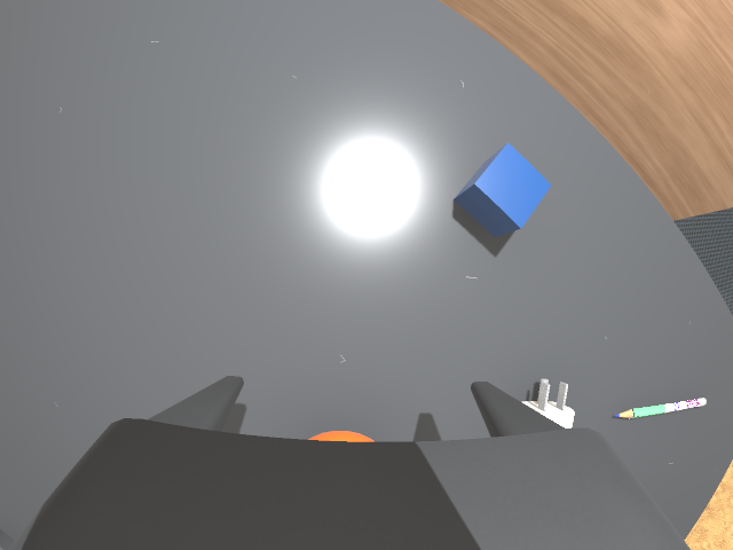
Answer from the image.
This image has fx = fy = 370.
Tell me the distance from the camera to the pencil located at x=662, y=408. 20.3 centimeters
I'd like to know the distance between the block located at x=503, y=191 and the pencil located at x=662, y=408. 21.0 centimeters
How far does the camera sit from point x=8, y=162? 17.1 centimeters
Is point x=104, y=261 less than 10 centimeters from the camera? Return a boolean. false
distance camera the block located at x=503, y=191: 16.9 centimeters
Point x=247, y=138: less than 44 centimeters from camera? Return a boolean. true
